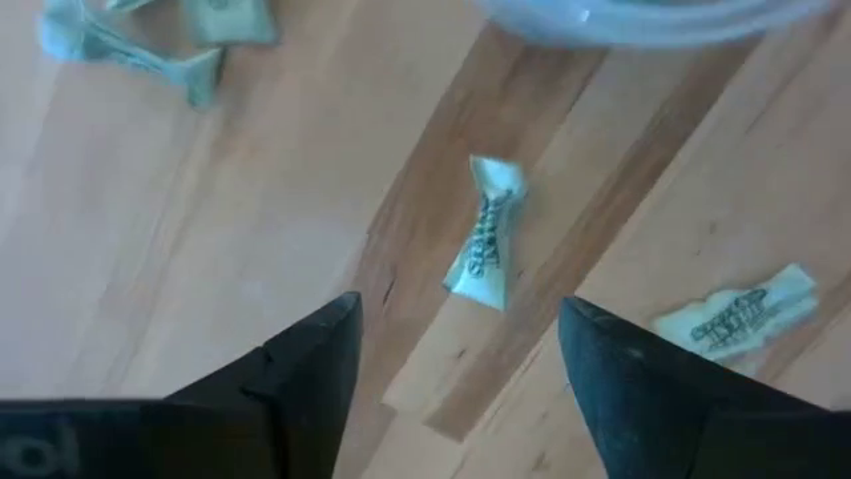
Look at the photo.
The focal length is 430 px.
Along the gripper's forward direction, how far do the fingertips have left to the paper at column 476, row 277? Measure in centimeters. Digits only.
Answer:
6.5
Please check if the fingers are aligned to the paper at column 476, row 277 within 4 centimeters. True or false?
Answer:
true
